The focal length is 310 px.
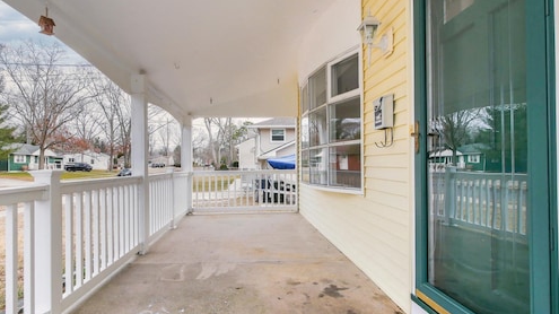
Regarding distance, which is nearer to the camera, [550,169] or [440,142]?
[550,169]

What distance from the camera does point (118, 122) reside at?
327cm

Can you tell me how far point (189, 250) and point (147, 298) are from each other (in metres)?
1.47

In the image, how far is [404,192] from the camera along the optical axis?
93.1 inches

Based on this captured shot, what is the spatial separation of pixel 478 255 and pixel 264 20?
293 centimetres

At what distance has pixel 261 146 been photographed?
58.6 feet

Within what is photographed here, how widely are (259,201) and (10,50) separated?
6162mm

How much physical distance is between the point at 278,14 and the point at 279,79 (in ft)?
9.58

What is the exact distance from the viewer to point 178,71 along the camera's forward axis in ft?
14.1

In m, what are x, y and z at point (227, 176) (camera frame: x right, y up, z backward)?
(-1.31, -0.50, -7.57)

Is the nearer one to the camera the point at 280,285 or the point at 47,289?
the point at 47,289

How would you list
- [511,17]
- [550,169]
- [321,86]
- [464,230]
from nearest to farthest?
[550,169]
[511,17]
[464,230]
[321,86]

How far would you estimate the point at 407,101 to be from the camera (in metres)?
2.33

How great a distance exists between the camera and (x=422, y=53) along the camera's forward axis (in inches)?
86.3

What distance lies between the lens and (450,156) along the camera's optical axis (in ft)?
6.42

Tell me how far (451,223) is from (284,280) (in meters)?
1.62

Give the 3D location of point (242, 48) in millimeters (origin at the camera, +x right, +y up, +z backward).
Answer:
(-493, 1408, -3995)

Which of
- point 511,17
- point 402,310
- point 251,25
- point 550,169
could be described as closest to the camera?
point 550,169

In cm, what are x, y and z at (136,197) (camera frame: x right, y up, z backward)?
(-178, -50, -370)

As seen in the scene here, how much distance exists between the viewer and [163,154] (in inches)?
226

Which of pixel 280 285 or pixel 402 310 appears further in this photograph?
pixel 280 285

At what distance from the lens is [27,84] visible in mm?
1761

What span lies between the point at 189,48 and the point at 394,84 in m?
2.39
